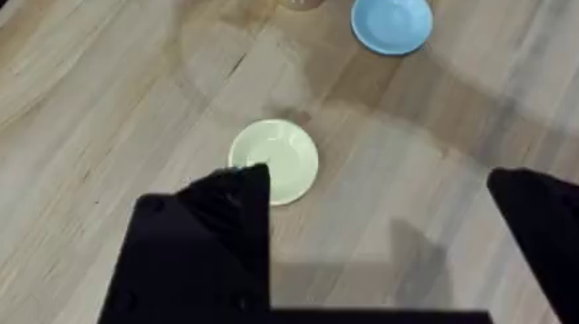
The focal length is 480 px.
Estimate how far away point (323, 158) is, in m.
0.44
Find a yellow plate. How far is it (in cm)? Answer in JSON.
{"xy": [273, 142], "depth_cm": 43.7}
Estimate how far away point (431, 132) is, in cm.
44.3
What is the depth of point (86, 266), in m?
0.41
